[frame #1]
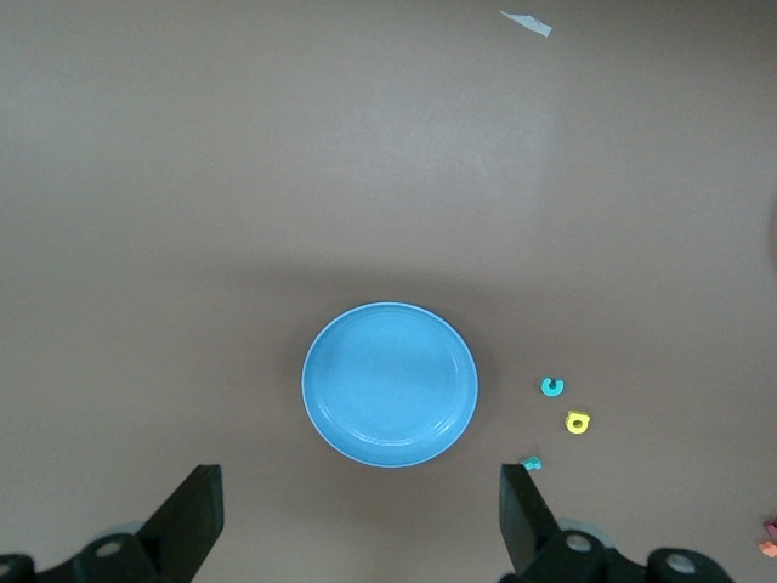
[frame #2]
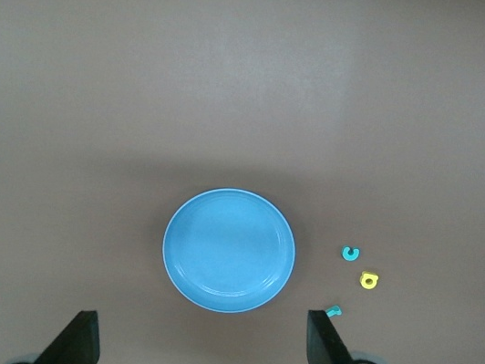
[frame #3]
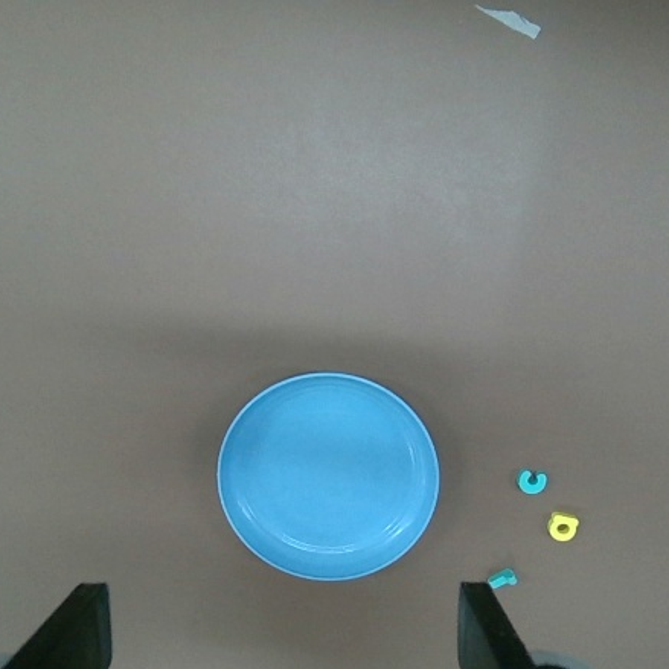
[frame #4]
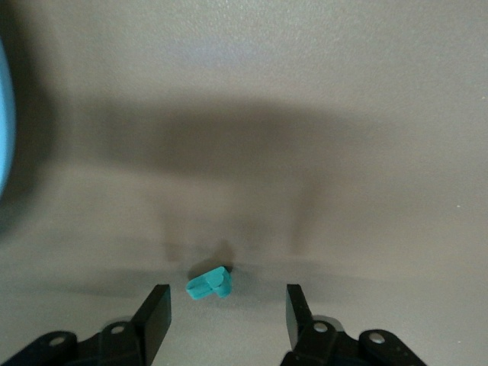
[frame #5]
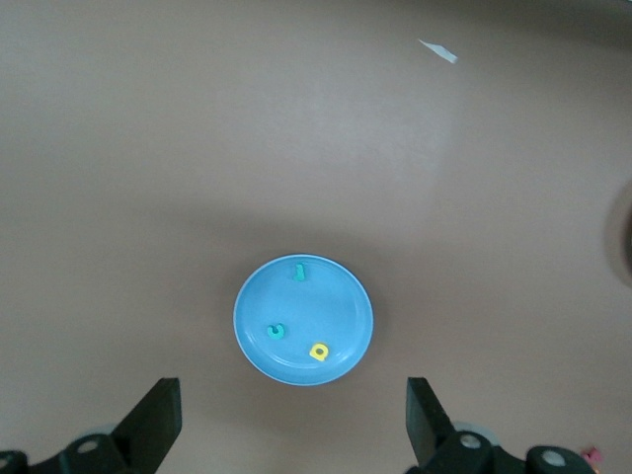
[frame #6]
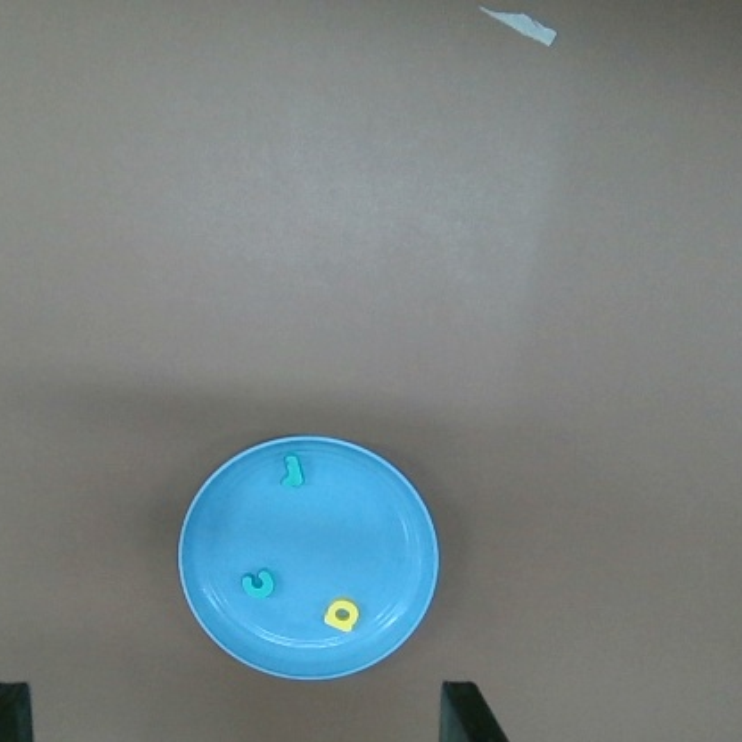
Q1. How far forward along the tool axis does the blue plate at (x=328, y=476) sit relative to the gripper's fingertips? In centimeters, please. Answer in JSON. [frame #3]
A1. {"estimate_cm": 38.0}

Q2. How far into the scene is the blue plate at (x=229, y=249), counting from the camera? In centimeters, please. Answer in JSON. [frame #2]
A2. {"estimate_cm": 55.0}

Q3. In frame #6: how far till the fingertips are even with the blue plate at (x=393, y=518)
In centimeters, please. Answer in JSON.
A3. {"estimate_cm": 37.3}

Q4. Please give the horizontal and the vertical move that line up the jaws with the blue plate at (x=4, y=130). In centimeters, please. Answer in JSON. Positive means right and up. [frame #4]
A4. {"right_cm": -7.4, "up_cm": 8.7}

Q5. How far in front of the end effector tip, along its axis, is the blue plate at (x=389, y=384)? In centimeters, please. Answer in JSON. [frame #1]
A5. {"estimate_cm": 38.1}

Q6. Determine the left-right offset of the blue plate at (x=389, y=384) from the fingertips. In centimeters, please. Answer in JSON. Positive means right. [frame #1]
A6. {"right_cm": 0.6}

